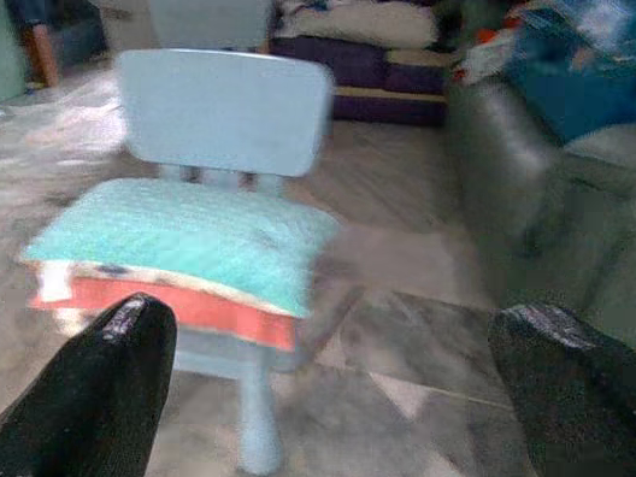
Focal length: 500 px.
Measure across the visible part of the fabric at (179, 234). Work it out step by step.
Real size ≈ 41.3 cm
Opposite edges: (64, 211), (311, 261)
Size in pixels = √((311 - 64)² + (261 - 211)²) = 252 px
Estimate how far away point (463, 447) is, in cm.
100.0
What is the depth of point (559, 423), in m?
0.080
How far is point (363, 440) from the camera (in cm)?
100.7
